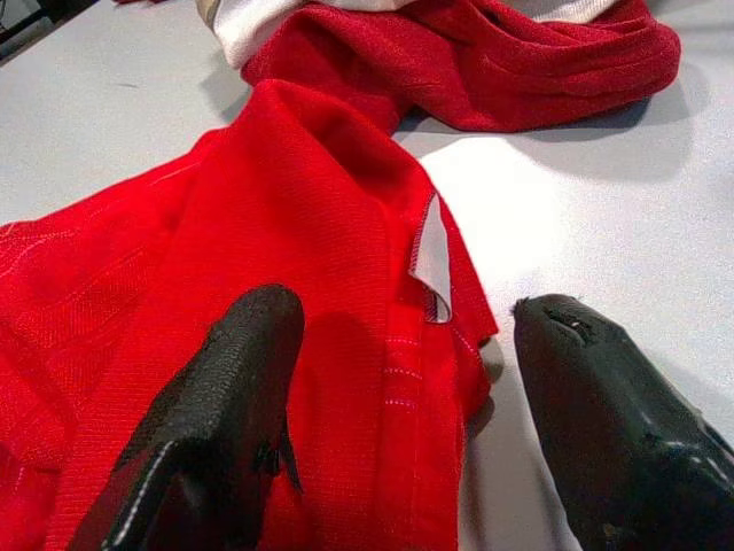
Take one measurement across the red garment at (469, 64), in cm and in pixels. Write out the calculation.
Physical size: about 18.4 cm
Opposite edges: (243, 69), (678, 61)
Size in pixels = sqrt((678 - 243)^2 + (69 - 61)^2) = 435 px
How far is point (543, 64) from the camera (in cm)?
16.2
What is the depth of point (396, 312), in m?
0.107
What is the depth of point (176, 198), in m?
0.155
